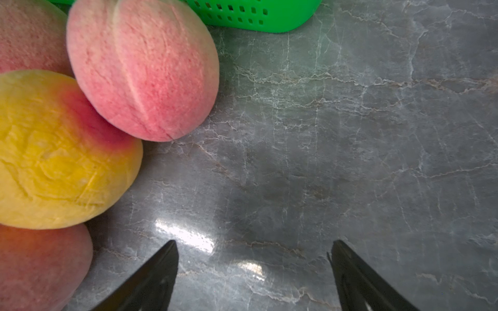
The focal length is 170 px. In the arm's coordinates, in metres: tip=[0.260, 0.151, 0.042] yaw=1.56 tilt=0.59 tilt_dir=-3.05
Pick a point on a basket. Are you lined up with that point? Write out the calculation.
Basket: at (261, 15)
Where the gripper would land: (256, 231)
Error right in the image ≈ 0.005 m
Error up in the image ≈ 0.135 m
Image right, in the arm's axes = (cos(yaw), sin(yaw)) = (cos(1.56), sin(1.56)) = (0.011, 1.000)
Image up, in the arm's axes = (-sin(yaw), cos(yaw)) = (-1.000, 0.011)
Move = error right * image right + error up * image up = 0.005 * (0.011, 1.000) + 0.135 * (-1.000, 0.011) = (-0.135, 0.006) m
Target = tip + move = (0.260, 0.151) + (-0.135, 0.006) = (0.125, 0.157) m
Distance to move = sqrt((-0.135)^2 + 0.006^2) = 0.135 m
Lined up (within 0.02 m)? 0.135 >= 0.02, so no
